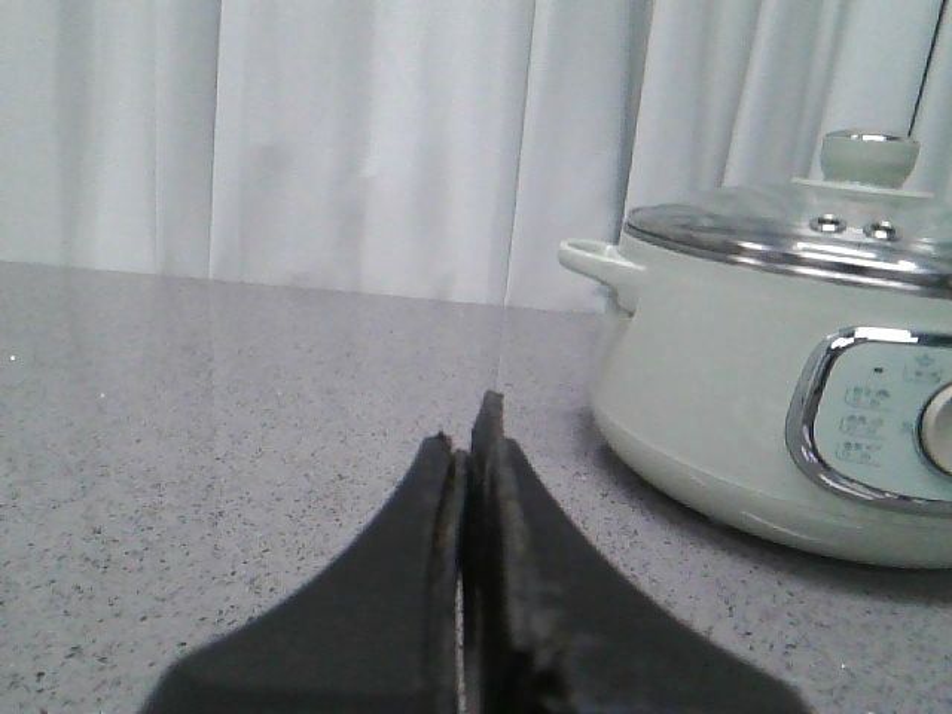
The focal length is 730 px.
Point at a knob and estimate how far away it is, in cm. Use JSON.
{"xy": [867, 156], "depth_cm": 37.2}
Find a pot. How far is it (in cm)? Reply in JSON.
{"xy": [771, 387], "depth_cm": 31.2}
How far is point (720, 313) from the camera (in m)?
0.33
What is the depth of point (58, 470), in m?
0.36
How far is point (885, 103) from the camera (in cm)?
73.7
